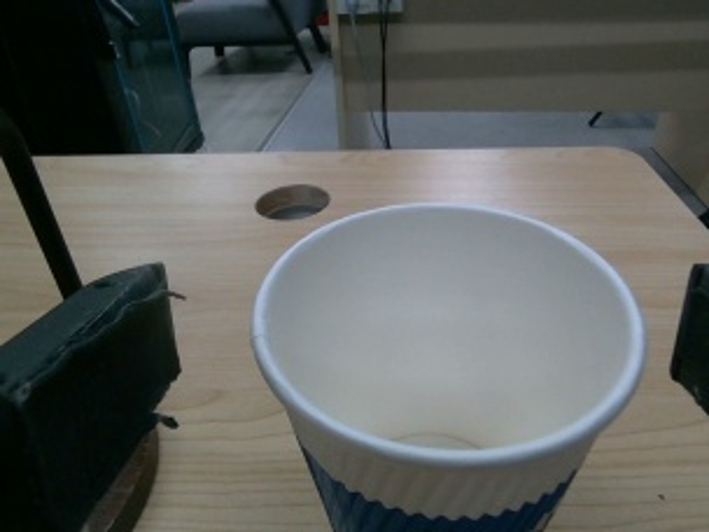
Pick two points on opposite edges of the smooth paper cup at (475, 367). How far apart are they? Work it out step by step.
Real span: about 6.7 cm
Edge pixels: (260, 367), (642, 367)
Span in the image = 642 - 260 = 382 px
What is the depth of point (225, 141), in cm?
219.2
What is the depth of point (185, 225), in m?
0.318
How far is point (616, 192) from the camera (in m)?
0.333
